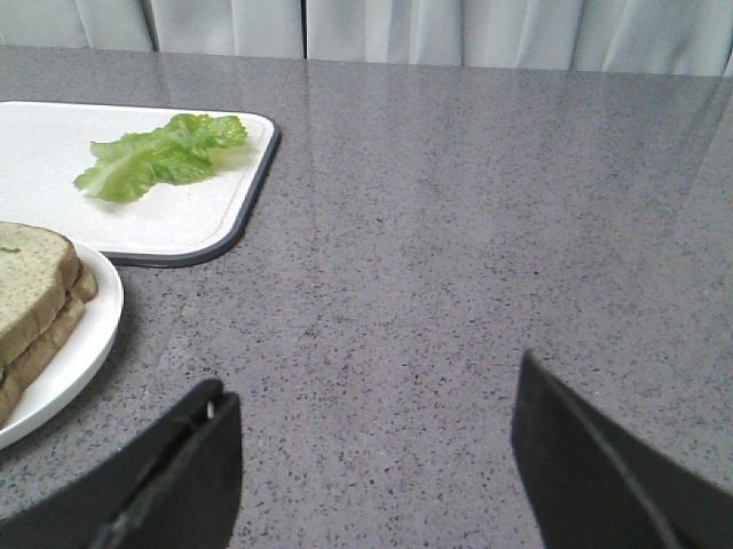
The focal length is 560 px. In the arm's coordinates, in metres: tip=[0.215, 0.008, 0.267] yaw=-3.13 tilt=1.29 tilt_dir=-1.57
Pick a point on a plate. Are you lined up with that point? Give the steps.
Plate: at (77, 360)
Where the gripper would land if lowered straight down: below the image
Gap right in the image: about -0.166 m
Gap up in the image: about 0.151 m
Image right, in the arm's axes = (cos(yaw), sin(yaw)) = (cos(-3.13), sin(-3.13)) = (-1.000, -0.012)
Image up, in the arm's axes = (-sin(yaw), cos(yaw)) = (0.012, -1.000)
Move = gap right * image right + gap up * image up = -0.166 * (-1.000, -0.012) + 0.151 * (0.012, -1.000) = (0.168, -0.149) m
Target = tip + move = (0.215, 0.008) + (0.168, -0.149) = (0.383, -0.141) m
Length of the move = sqrt(0.168^2 + (-0.149)^2) = 0.225 m
Lined up (within 0.02 m)? 0.225 >= 0.02, so no
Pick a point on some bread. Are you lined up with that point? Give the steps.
Bread: at (47, 286)
Where the gripper would land if lowered straight down: below the image
Gap right in the image: about -0.181 m
Gap up in the image: about 0.174 m
Image right, in the arm's axes = (cos(yaw), sin(yaw)) = (cos(-3.13), sin(-3.13)) = (-1.000, -0.012)
Image up, in the arm's axes = (-sin(yaw), cos(yaw)) = (0.012, -1.000)
Move = gap right * image right + gap up * image up = -0.181 * (-1.000, -0.012) + 0.174 * (0.012, -1.000) = (0.183, -0.172) m
Target = tip + move = (0.215, 0.008) + (0.183, -0.172) = (0.398, -0.164) m
Length of the move = sqrt(0.183^2 + (-0.172)^2) = 0.251 m
Lined up (within 0.02 m)? 0.251 >= 0.02, so no
